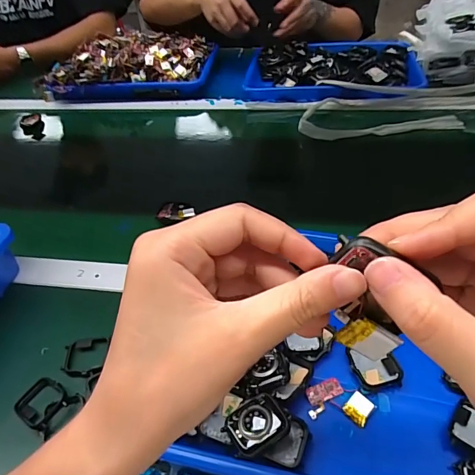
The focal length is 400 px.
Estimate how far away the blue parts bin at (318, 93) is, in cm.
78.9
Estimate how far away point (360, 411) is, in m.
0.315
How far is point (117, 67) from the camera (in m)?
0.817
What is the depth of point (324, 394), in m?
0.327
